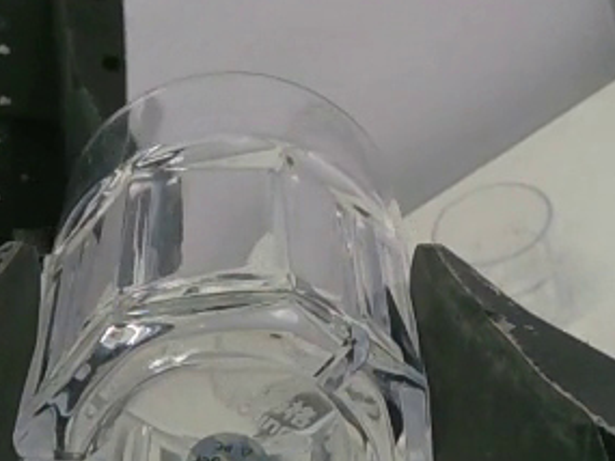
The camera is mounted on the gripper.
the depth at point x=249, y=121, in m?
0.166
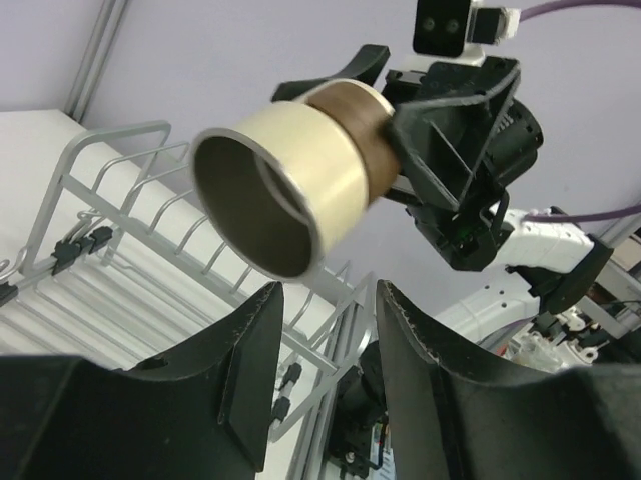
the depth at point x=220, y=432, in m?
0.071
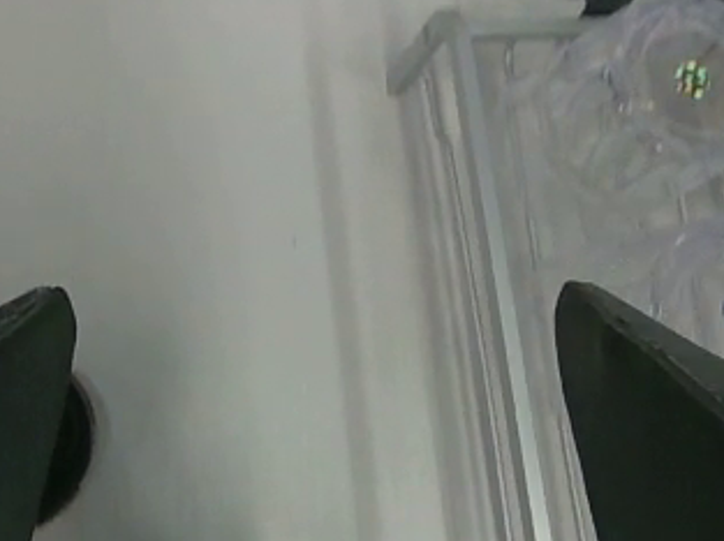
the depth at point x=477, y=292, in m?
0.428
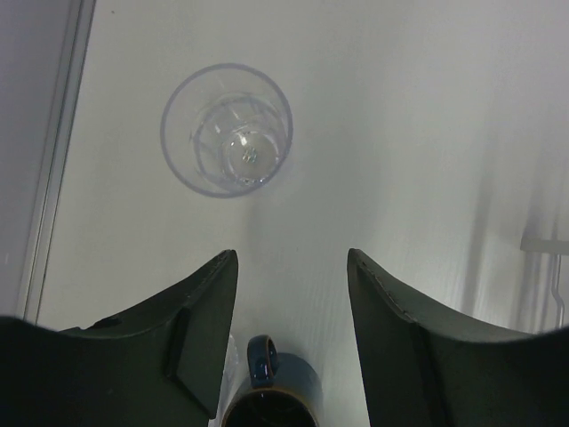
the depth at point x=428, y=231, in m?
0.283
